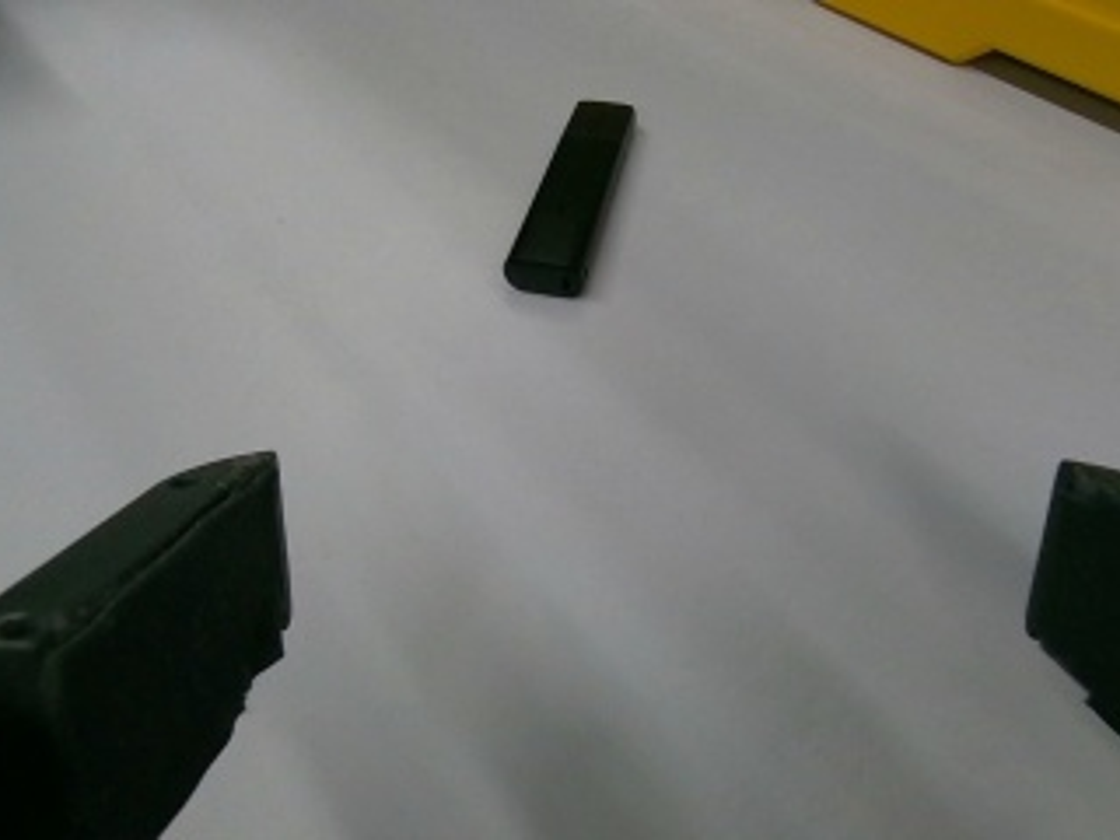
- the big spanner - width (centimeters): No big spanner in view.
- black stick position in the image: x=572, y=169
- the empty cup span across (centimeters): Can't see any empty cup.
